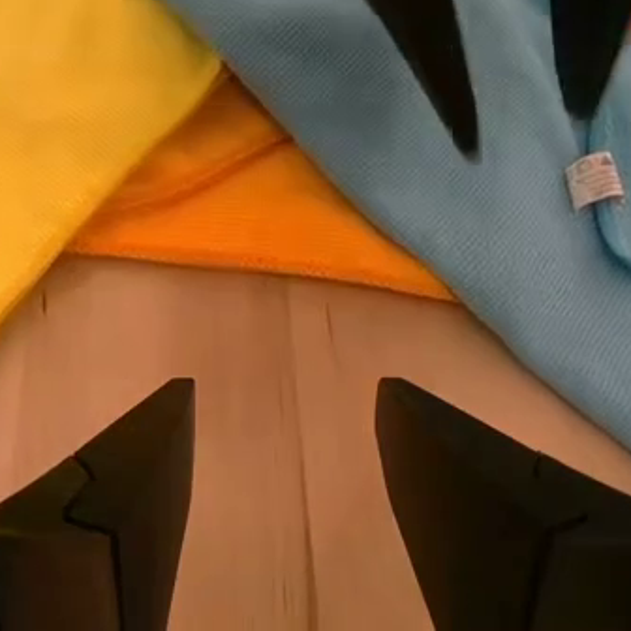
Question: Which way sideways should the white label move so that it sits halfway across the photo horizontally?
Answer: Left.

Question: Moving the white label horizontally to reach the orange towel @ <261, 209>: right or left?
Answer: Left.

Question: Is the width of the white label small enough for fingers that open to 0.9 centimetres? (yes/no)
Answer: No.

